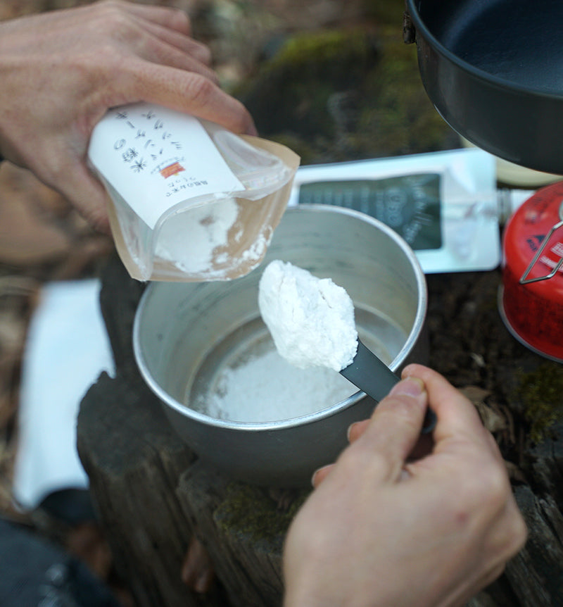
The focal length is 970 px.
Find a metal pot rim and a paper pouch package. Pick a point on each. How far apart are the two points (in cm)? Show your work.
Metal pot rim: pixel (323, 411), depth ~ 40.6 cm
Paper pouch package: pixel (189, 194), depth ~ 43.6 cm
Difference across the image ~ 11.1 cm
Depth difference = 43.6 - 40.6 = 3.0 cm
Distance = sqrt(difference across the image**2 + depth difference**2) = sqrt(11.1**2 + 3.0**2) = 11.5 cm
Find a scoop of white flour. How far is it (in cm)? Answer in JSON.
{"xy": [307, 317], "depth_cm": 41.7}
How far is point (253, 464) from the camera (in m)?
0.44
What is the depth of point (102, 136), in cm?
47.1
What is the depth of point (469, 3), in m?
0.42
